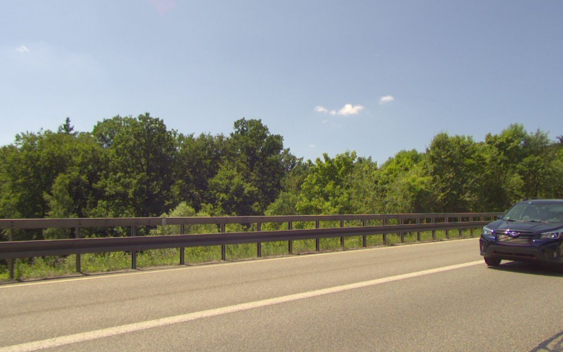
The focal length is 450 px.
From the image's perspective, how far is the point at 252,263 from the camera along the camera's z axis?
1109 centimetres

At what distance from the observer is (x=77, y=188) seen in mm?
57050

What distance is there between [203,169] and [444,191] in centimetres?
4213

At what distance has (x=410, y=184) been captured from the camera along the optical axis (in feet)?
106

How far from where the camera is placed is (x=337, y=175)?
36.5 m

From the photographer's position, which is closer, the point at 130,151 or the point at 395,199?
the point at 395,199

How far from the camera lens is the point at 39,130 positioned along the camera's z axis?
200 feet

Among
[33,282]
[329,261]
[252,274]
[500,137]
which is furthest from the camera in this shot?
[500,137]

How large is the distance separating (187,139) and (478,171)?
42.7 meters

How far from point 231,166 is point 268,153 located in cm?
1050

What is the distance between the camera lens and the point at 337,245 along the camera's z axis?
16.1 metres

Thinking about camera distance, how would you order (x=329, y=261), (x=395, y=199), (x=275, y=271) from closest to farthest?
(x=275, y=271) → (x=329, y=261) → (x=395, y=199)

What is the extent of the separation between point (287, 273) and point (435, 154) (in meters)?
28.1

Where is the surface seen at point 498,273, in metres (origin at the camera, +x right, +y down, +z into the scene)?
(4.68, 2.05, 10.04)

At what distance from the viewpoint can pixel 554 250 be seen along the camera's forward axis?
10.2 m

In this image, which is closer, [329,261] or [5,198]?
[329,261]

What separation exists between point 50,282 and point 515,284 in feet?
28.7

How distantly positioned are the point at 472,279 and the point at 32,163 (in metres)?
61.5

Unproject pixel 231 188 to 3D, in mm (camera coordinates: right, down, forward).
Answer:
(-6995, 1631, 61718)

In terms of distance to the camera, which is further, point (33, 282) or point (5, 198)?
point (5, 198)

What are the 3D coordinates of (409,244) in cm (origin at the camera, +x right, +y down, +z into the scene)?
(477, 248, 1711)

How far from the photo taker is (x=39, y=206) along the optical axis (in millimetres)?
55018

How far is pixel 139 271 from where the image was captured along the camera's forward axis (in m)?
9.76
